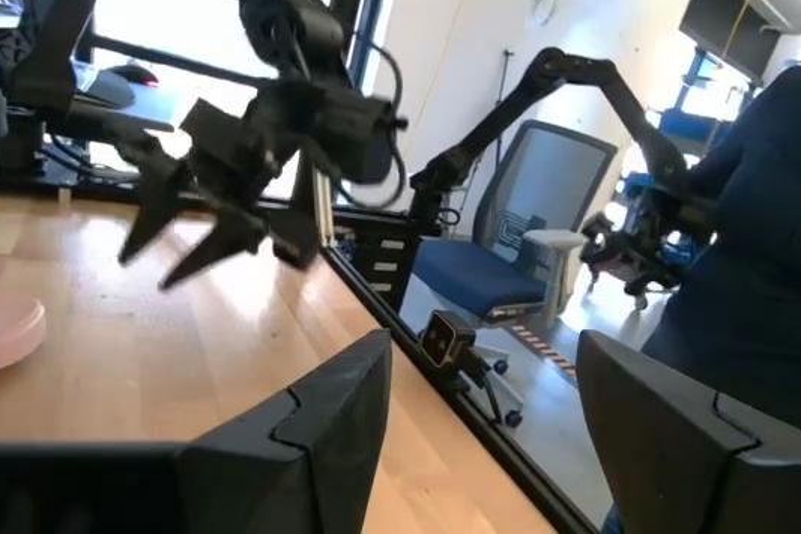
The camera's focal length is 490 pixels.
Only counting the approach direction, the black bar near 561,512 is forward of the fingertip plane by 16.7 centimetres.
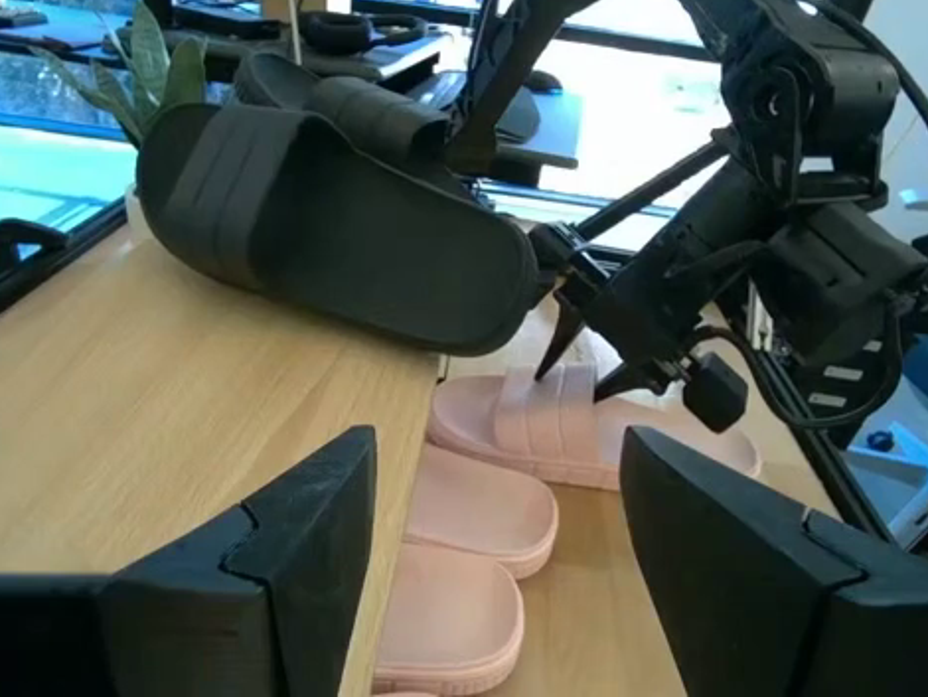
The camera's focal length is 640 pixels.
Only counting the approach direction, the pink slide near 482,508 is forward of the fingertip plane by 26.5 centimetres.
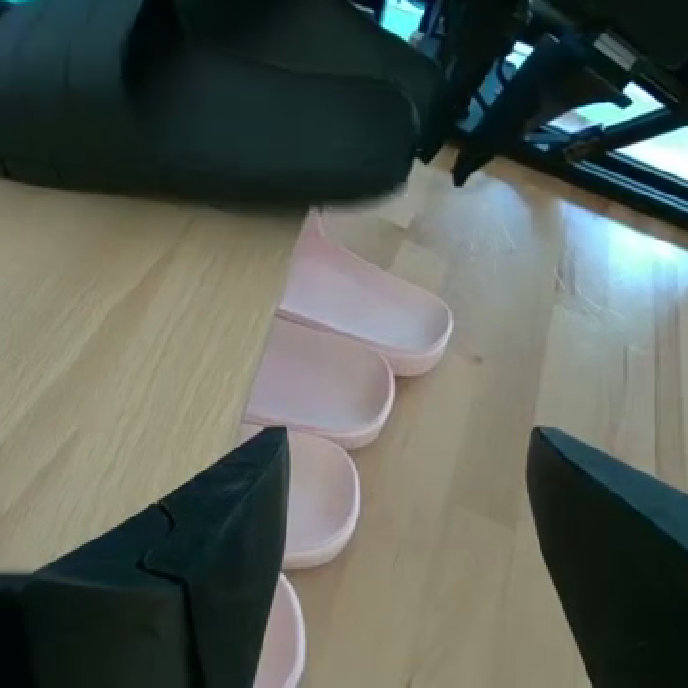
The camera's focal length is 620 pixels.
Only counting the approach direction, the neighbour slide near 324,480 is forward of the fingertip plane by 21.5 centimetres.
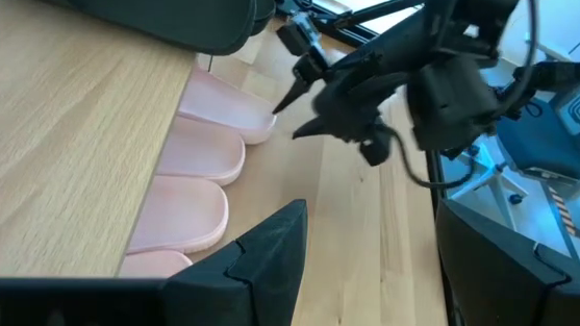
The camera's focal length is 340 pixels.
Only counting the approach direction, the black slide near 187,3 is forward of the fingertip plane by 20.4 centimetres.
